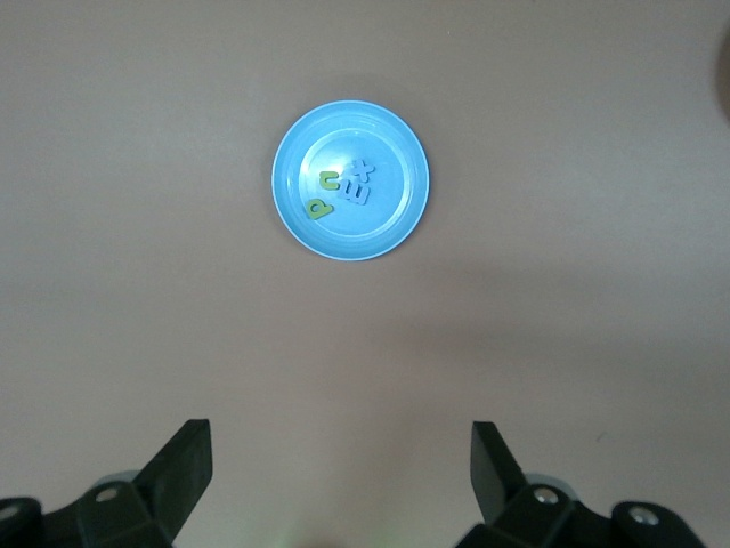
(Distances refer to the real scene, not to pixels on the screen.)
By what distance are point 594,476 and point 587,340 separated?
0.702 feet

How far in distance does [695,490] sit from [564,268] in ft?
1.331

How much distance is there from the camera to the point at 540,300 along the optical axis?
2.006 ft

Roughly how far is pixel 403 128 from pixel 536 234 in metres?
0.228

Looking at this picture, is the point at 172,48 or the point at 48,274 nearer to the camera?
the point at 172,48

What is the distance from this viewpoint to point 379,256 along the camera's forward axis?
1.937 ft

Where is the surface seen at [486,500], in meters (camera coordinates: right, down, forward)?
(0.034, 0.064, 0.127)

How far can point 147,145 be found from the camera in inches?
22.60

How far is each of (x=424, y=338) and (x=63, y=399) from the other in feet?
1.737

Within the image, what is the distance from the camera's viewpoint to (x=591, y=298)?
61.1cm

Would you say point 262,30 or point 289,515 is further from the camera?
point 289,515

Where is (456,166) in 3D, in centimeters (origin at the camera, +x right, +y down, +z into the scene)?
(11.6, -14.8, 58.0)

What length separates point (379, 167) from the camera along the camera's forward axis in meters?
0.574

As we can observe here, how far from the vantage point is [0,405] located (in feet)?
2.088

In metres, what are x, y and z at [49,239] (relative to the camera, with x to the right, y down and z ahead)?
(-0.433, -0.054, 0.595)

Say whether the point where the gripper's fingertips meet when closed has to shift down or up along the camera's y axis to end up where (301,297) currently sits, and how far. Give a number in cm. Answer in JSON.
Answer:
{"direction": "up", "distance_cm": 3.7}

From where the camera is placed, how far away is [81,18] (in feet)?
1.796

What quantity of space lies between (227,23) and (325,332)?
16.43 inches

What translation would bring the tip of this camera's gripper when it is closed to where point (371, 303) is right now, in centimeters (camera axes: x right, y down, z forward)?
(1.4, -2.9, 44.7)

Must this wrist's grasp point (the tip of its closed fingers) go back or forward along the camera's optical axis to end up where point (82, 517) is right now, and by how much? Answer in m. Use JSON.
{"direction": "back", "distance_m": 0.068}

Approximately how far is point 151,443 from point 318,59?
58.8 centimetres

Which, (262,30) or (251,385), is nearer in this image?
(262,30)

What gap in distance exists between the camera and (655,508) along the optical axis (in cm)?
9.7

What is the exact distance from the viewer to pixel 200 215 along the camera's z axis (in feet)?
1.936

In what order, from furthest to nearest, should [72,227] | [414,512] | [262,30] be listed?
1. [414,512]
2. [72,227]
3. [262,30]

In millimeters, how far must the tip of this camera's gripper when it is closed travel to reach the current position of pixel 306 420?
505

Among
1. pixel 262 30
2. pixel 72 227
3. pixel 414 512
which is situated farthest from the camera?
pixel 414 512
